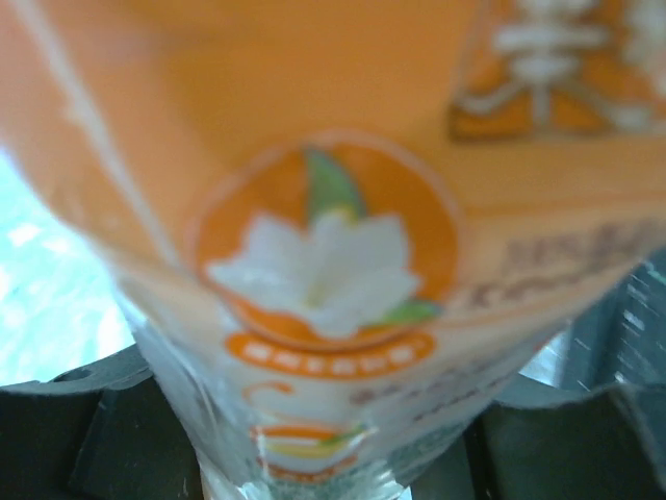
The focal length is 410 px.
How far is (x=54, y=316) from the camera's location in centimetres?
31.6

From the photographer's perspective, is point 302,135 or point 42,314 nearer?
point 302,135

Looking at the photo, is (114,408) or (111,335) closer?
(114,408)

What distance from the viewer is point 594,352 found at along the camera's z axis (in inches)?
9.87

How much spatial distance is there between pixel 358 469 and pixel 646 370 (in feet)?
0.826

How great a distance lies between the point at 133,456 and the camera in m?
0.073

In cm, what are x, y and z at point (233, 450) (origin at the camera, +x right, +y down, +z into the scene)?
(-1.8, 3.6, 7.4)

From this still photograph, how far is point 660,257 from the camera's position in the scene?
0.832 feet

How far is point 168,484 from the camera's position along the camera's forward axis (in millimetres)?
85

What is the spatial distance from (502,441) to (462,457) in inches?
0.61

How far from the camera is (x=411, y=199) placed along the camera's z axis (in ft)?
0.148

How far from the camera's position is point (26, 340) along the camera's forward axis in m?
0.316

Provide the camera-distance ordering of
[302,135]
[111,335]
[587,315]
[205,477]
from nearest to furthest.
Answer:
1. [302,135]
2. [205,477]
3. [587,315]
4. [111,335]

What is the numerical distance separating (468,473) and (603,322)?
23.4 centimetres

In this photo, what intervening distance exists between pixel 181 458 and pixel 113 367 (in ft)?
0.085

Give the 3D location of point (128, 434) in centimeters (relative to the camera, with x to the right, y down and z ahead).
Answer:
(-3.6, 3.2, 7.1)

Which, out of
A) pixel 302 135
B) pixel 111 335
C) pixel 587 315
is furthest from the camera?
pixel 111 335

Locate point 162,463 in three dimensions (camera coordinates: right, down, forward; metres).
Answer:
(-0.034, 0.043, 0.082)

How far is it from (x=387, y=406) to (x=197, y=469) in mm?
63

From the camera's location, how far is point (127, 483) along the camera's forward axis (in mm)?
71

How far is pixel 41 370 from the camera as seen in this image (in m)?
0.308

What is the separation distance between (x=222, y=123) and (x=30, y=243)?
379mm

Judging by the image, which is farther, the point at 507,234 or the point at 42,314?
the point at 42,314
